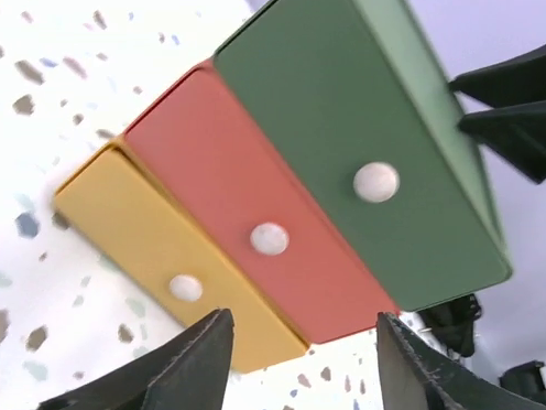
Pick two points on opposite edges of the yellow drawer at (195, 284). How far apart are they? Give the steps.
True size: about 18.3 cm
Edges: (80, 172), (276, 363)
Size in pixels = sqrt((276 - 80)^2 + (363 - 172)^2) = 274 px
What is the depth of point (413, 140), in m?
0.203
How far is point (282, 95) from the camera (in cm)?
20.2
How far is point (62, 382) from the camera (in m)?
0.234
